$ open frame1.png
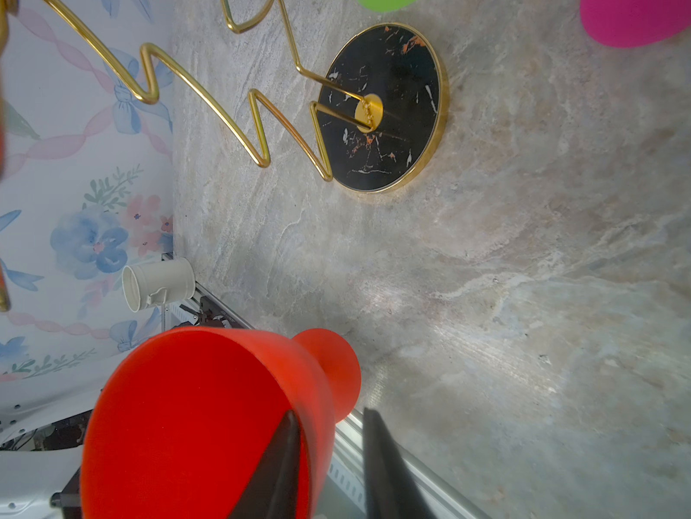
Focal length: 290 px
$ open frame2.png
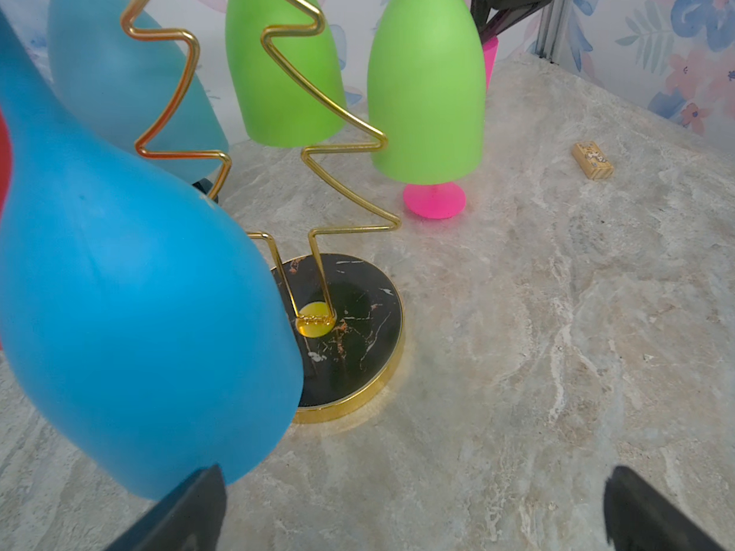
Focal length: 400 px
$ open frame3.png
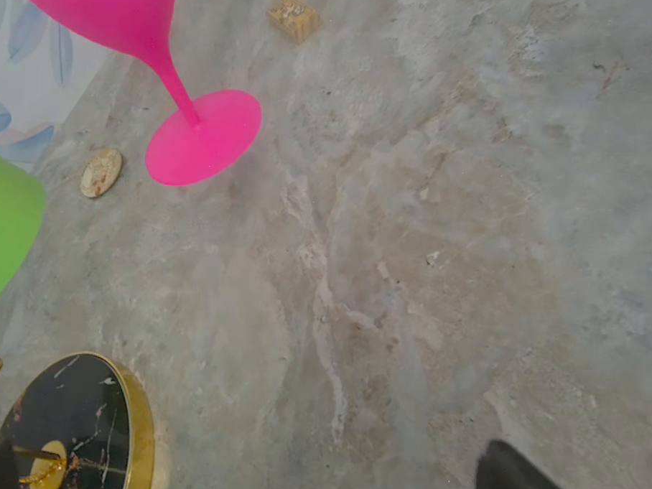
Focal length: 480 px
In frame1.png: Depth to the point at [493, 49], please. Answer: Around 25.7 cm.
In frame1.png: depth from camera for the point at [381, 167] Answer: Around 31.3 cm.
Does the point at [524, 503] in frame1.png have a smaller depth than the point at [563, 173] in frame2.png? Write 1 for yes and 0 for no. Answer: 1
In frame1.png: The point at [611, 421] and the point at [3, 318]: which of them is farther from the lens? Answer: The point at [3, 318].
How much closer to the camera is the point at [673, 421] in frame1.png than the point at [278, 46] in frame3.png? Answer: 22.8 cm.
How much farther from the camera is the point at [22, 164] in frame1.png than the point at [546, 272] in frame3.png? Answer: 20.1 cm.
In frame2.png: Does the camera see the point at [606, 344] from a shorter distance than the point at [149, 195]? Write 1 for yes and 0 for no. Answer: 0
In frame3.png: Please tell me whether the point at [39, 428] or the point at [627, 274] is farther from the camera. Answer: The point at [39, 428].
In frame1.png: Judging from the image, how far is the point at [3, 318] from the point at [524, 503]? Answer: Around 87.5 cm.
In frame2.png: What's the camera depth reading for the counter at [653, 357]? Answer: Around 32.2 cm.
